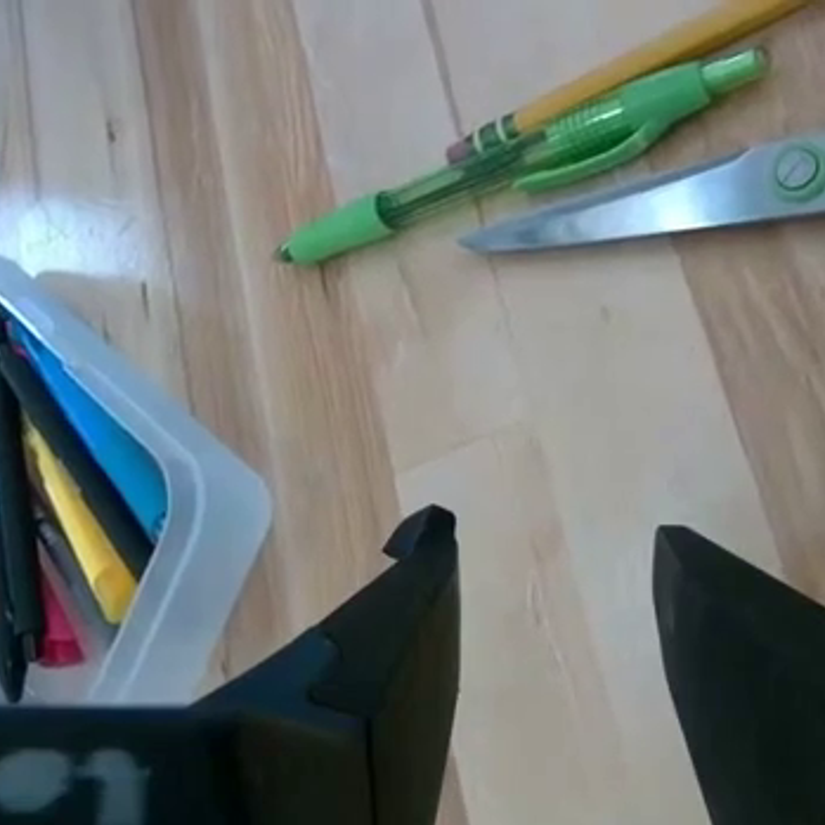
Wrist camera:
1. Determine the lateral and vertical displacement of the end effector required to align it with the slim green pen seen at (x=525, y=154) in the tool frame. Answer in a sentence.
The in-plane displacement from the gripper axis to the slim green pen seen at (x=525, y=154) amounts to 0.003 metres to the left and 0.055 metres up.
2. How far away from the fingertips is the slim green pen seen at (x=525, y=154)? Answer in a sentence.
The slim green pen seen at (x=525, y=154) is located 0.109 metres from the end effector's fingertips.
